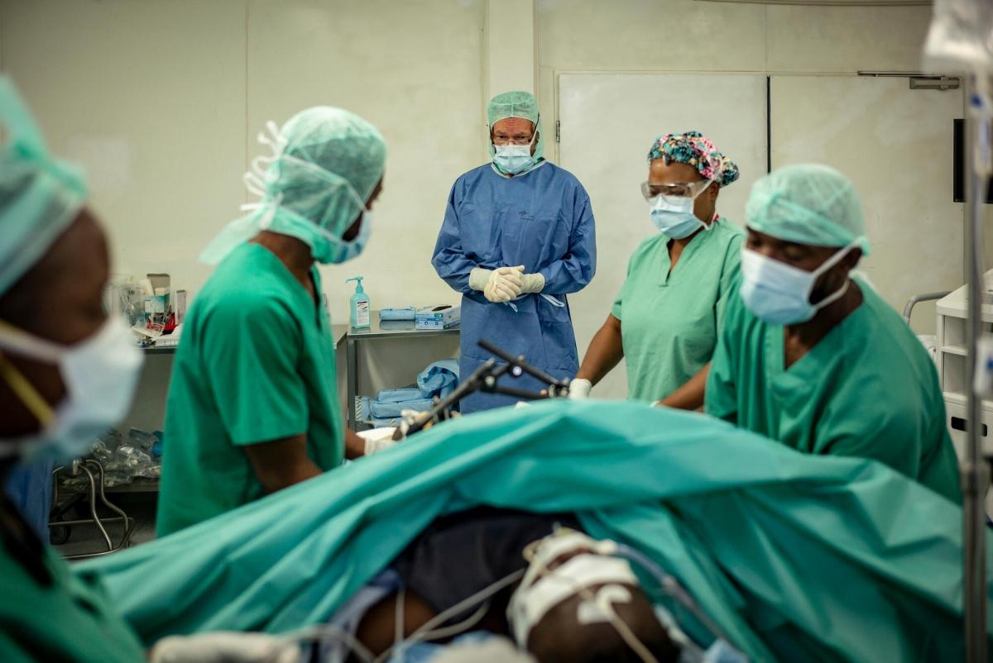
The true width of the green scrub cap located at (309,179) is 24 centimetres.
Comparing the green scrub cap located at (309,179) with the surgical face mask located at (784,288) by longest dimension, the larger is the green scrub cap.
The estimated depth of the green scrub cap located at (309,179) from the camera is 243 centimetres.
Given the surgical face mask located at (784,288) and the floral surgical cap located at (695,156), the farther one from the lens is the floral surgical cap.
